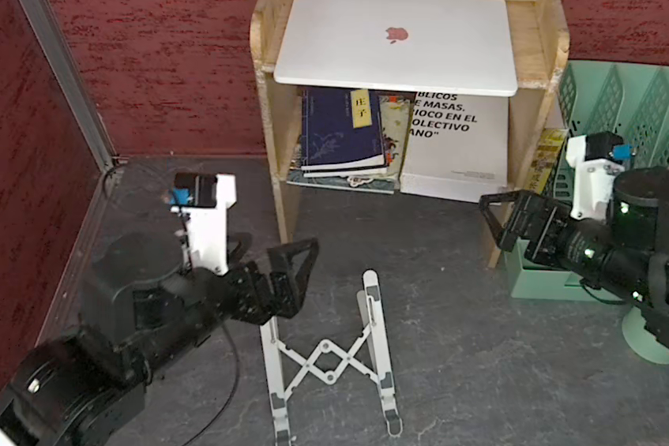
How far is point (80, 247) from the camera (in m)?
1.146
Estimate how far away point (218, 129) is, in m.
1.221
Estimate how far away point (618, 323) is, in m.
0.992
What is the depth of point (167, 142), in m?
1.230
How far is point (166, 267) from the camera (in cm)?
41.8
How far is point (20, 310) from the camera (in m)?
0.968
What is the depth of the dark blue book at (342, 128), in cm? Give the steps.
Endpoints: (300, 128), (384, 128)
Physical size ≈ 13.9 cm
Size in the image = 384 − 300 = 84 px
Focal length ≈ 570 px
Distance = focal length × physical size ÷ size in the image = 570 × 13.9 ÷ 84 = 94.3 cm
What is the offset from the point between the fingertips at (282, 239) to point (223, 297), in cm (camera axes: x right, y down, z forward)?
-4.0, 4.7, -9.9
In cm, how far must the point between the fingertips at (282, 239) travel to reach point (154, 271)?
21.0
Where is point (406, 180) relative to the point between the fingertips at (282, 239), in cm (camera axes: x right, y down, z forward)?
15.7, -7.9, 27.0
